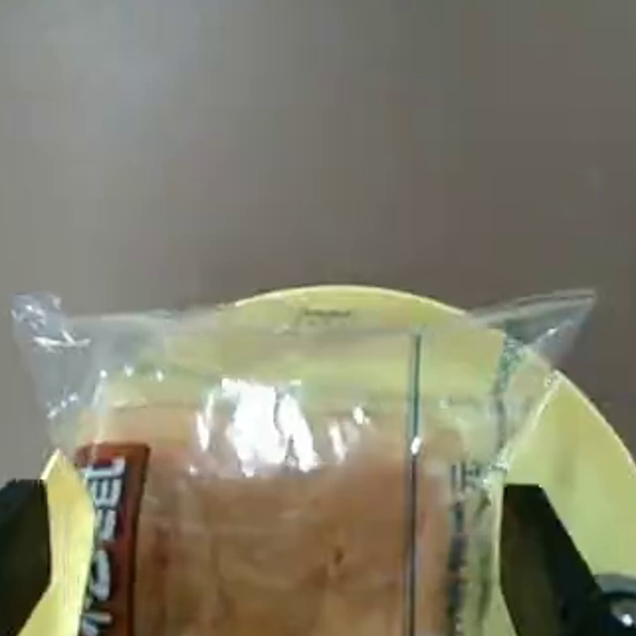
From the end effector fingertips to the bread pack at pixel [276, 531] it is 1 centimetre.
